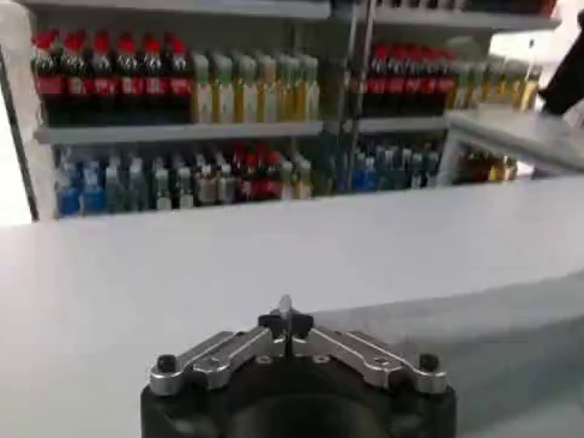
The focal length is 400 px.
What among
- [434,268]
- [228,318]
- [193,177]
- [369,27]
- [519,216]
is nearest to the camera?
[228,318]

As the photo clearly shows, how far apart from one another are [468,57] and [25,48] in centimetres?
175.8

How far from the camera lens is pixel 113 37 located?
1.135m

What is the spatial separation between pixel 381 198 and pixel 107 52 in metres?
0.911

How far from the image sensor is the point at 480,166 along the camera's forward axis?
1740mm

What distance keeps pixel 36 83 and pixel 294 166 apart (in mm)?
842

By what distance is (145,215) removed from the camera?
52.2 centimetres

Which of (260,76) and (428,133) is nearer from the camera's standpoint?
(260,76)

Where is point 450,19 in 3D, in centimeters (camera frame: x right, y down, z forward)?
(54.5, -69.0, 141.8)

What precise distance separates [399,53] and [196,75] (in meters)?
0.744

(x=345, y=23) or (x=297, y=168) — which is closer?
(x=345, y=23)

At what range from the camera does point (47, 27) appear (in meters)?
1.229

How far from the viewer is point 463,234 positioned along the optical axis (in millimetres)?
545

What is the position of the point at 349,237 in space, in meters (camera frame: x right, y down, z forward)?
(0.072, 0.023, 0.516)

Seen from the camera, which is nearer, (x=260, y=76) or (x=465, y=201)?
(x=465, y=201)

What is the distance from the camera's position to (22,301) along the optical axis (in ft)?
1.145

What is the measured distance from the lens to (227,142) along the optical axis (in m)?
1.455

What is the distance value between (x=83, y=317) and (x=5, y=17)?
39.55 inches

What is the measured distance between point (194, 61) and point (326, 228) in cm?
87.9

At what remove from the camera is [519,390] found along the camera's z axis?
0.989 ft

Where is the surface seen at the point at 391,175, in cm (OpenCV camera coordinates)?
(38.0, -16.6, 156.5)

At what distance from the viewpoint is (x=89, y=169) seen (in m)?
1.234

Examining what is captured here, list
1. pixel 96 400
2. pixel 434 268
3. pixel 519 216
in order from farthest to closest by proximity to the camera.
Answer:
pixel 519 216
pixel 434 268
pixel 96 400
